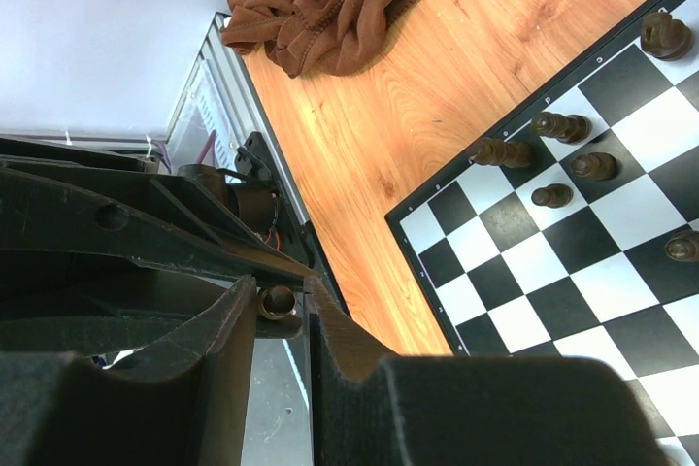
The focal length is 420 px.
Tell me if the board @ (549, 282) is further right than the fingers.
yes
how far is the dark pawn @ (689, 243) off the gripper centerline, left or right (inches)? Roughly is fine. Leave out the unit. Positive means left.
-8
my fingertips and the brown cloth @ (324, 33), less than 8.5 inches apart?
no
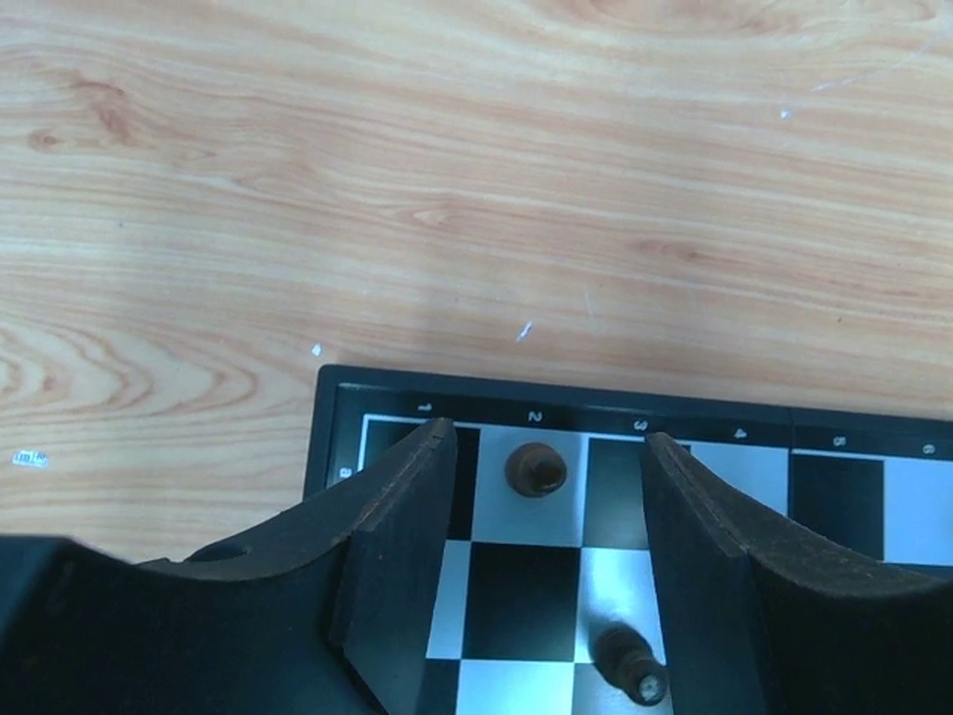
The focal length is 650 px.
my fingertips and the dark pawn @ (536, 465), less than 0.8 inches apart?
no
